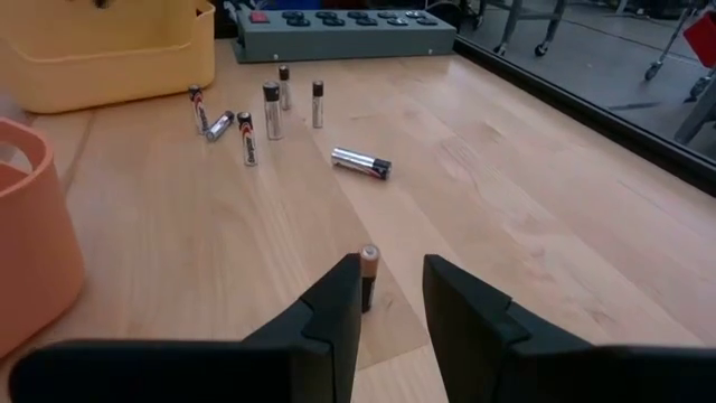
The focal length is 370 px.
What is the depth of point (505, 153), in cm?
34.1
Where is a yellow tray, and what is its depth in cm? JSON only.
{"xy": [95, 67], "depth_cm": 32.5}
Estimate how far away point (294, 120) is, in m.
0.364
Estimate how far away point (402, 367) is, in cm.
17.3
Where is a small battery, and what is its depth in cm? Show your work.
Pixel: (361, 162)
Opposite edges: (331, 154), (389, 171)
Size in pixels = √((389 − 331)² + (171 − 154)²) = 60 px
Actual size ≈ 5.1 cm
Distance = focal length × actual size / size in pixels = 370 × 5.1 / 60 = 31.4 cm
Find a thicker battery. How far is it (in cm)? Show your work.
Pixel: (272, 91)
Opposite edges: (270, 82), (274, 138)
Size in pixels = √((274 − 270)² + (138 − 82)²) = 56 px
Actual size ≈ 5.0 cm
Distance = focal length × actual size / size in pixels = 370 × 5.0 / 56 = 33.0 cm
